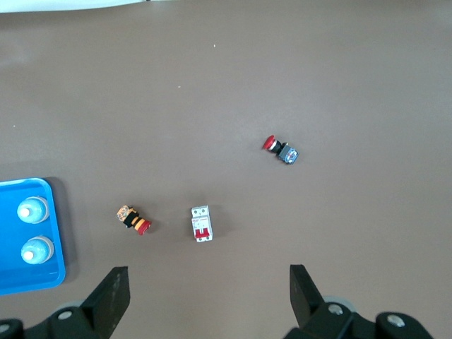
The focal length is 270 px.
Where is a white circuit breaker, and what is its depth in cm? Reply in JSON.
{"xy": [201, 224], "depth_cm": 60.1}
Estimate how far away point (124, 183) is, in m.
0.660
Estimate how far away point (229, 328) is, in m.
0.683
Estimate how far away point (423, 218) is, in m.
0.672
